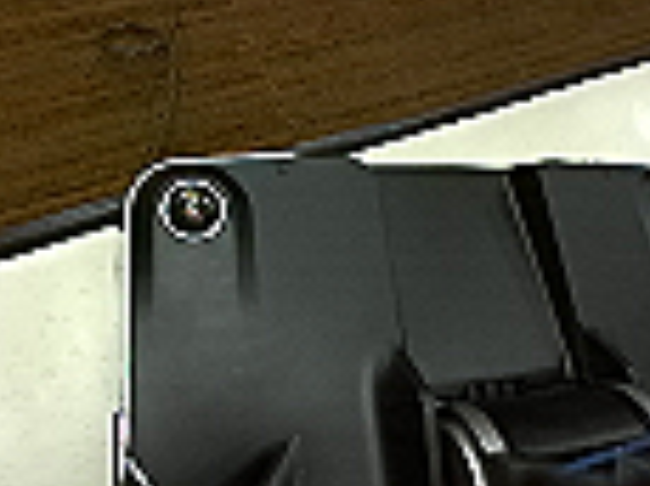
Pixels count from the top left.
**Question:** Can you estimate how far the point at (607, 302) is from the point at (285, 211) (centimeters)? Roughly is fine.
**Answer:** about 34 centimeters

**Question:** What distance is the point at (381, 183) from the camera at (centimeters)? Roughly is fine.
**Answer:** about 51 centimeters

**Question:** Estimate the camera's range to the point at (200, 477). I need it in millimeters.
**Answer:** about 394 millimeters

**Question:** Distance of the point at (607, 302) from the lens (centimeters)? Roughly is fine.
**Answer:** about 51 centimeters

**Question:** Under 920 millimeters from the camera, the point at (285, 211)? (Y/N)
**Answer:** Y

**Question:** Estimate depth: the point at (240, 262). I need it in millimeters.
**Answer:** about 442 millimeters

